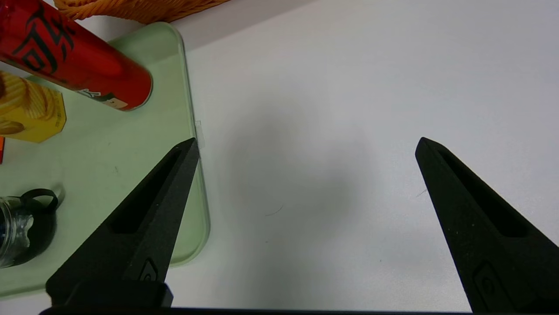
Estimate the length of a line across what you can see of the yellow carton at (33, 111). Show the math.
Real size ≈ 7.0 cm
Edges: (33, 82), (33, 141)
Size in the image = 141 − 82 = 59 px
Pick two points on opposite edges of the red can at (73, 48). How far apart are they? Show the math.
Real size ≈ 5.2 cm
Edges: (58, 84), (83, 27)
Size in the image = √((83 − 58)² + (84 − 27)²) = 62 px
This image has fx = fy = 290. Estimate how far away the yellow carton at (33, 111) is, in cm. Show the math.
Distance from the camera = focal length × real size / size in the image = 290 × 7.0 / 59 = 34.4 cm
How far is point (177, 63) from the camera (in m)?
0.319
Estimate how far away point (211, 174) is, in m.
0.288
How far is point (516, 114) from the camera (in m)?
0.229
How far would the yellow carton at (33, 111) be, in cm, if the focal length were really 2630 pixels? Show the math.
Distance from the camera = focal length × real size / size in the image = 2630 × 7.0 / 59 = 312.0 cm
